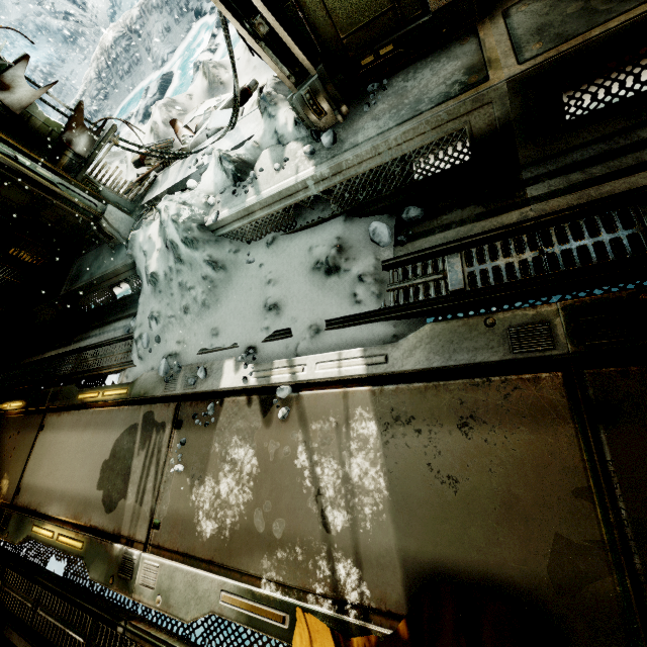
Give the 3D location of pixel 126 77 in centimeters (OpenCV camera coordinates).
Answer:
(-899, -1126, 1480)

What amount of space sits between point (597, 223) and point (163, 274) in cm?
434

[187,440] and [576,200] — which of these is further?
[187,440]

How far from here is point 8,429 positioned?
20.0ft

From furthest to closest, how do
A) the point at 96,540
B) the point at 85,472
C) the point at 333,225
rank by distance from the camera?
the point at 85,472 > the point at 96,540 > the point at 333,225

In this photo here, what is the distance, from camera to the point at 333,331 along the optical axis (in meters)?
2.84

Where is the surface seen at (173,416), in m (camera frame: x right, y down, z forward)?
(-1.68, 1.04, 3.62)

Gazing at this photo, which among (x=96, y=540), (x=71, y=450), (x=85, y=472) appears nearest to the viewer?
(x=96, y=540)

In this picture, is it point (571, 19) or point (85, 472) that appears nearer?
point (571, 19)

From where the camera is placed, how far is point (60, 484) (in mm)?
4375

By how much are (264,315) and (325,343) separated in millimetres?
818

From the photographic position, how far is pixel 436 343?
2.29 meters

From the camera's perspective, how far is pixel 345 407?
2531 mm

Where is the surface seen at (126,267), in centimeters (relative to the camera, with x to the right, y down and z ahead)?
(-292, -83, 481)

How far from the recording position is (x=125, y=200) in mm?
5211

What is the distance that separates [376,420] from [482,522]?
850mm

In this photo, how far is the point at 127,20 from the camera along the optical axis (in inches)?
583

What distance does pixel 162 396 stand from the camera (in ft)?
12.7

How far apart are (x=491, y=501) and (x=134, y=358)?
175 inches

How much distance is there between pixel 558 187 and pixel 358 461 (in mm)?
2397

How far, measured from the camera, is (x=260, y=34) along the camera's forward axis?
2.72 m

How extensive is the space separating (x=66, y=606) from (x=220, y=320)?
3.38 m

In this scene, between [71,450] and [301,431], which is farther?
[71,450]
